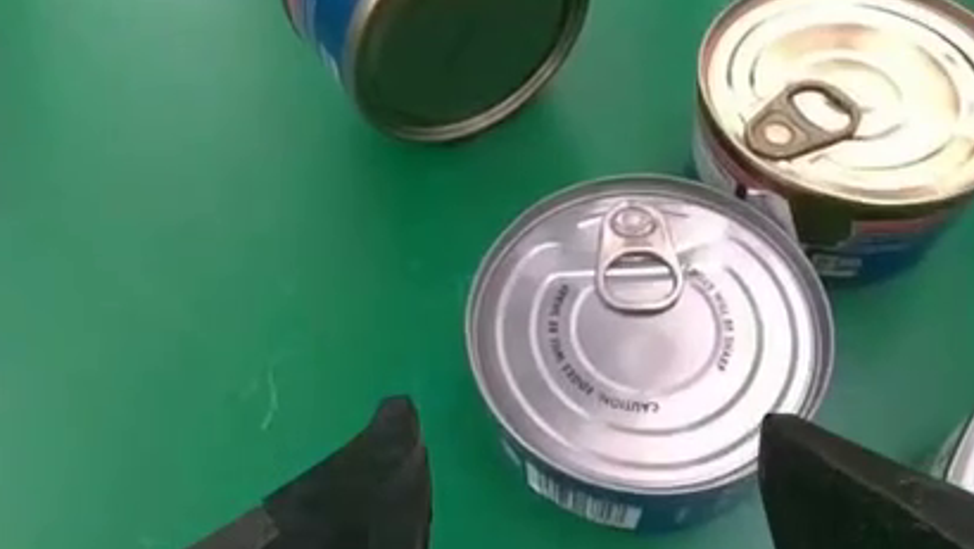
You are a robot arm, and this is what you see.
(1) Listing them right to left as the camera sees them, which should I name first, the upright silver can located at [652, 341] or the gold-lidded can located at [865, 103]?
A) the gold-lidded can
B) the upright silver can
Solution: A) the gold-lidded can
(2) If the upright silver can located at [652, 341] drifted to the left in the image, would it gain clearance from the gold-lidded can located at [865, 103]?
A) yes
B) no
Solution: A) yes
